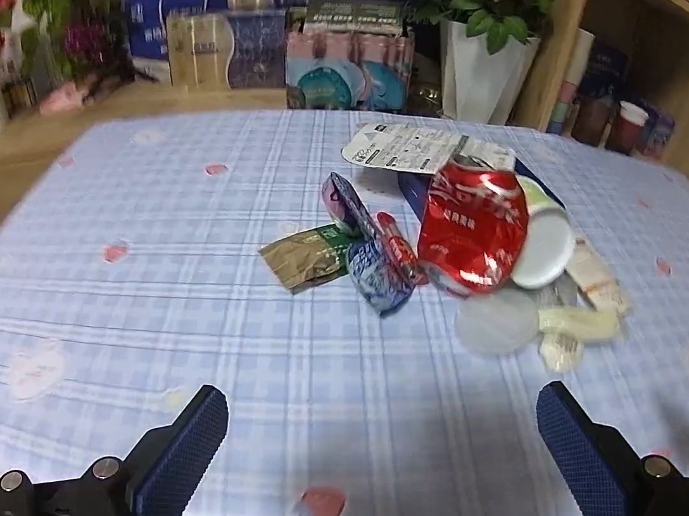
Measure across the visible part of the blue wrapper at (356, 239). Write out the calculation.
Physical size ≈ 10.9 cm
Opposite edges: (325, 185), (397, 308)
Size in the image = √((397 − 325)² + (308 − 185)²) = 143 px
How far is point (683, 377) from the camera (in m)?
0.280
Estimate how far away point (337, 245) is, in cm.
32.5
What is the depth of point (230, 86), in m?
0.682
